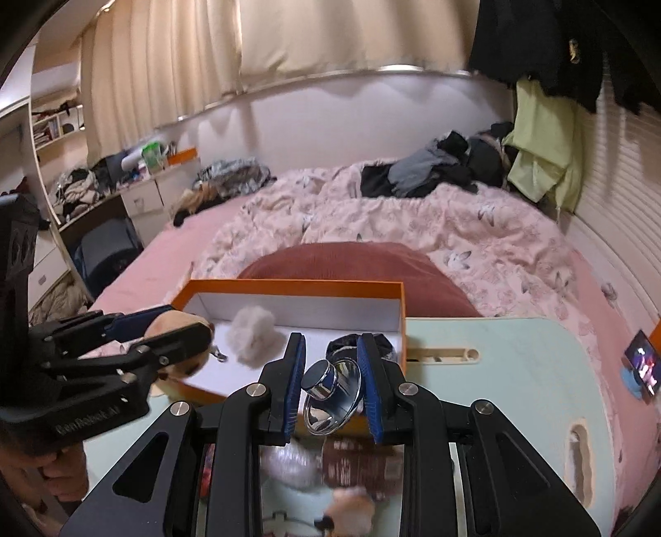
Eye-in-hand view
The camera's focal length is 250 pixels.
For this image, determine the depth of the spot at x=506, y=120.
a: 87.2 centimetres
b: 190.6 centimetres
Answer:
a
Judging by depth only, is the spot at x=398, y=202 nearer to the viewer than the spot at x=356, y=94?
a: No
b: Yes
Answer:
b
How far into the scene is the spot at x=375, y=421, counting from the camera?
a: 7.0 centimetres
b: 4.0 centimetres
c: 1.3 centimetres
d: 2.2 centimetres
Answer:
a
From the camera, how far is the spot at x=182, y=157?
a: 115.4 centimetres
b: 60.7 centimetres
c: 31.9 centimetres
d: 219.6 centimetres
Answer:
a
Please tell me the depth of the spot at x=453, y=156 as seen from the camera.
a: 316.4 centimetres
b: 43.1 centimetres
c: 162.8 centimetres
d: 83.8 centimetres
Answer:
d
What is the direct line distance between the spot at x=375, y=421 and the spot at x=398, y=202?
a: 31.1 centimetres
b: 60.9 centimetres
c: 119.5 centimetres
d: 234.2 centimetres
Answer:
b
